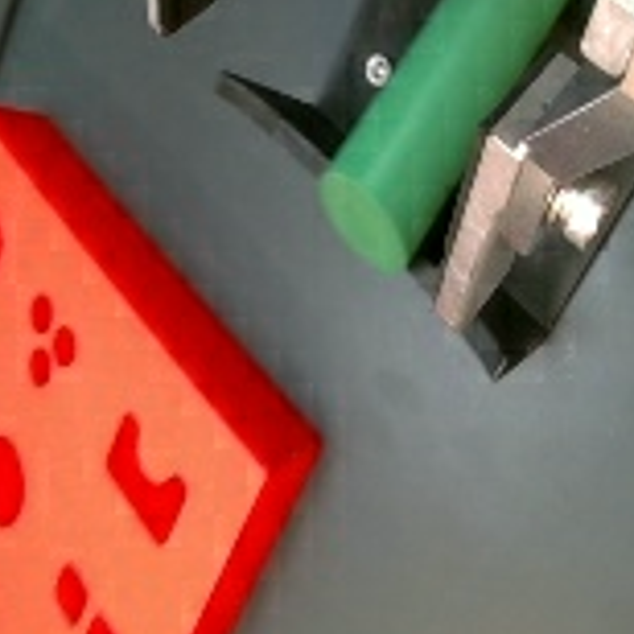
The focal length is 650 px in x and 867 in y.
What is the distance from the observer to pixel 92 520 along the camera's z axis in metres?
0.297

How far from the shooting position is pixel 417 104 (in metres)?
0.190

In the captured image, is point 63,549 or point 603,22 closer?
point 603,22

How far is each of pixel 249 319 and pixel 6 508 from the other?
0.159 m

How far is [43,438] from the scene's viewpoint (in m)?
0.311

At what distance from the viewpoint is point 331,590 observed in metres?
0.298

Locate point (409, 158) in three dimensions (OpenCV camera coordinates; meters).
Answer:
(0.026, -0.034, 0.186)

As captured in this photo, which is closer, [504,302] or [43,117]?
[504,302]

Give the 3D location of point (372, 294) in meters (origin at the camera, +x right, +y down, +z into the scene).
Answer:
(0.023, -0.008, 0.281)

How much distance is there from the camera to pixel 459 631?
0.272m

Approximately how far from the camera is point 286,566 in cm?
30.9

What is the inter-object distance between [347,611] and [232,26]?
0.212 m

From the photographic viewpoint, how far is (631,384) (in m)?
0.237

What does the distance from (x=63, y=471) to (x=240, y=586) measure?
0.094 meters

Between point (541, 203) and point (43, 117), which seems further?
point (43, 117)

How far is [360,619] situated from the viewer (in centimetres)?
29.2

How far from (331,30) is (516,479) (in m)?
0.161
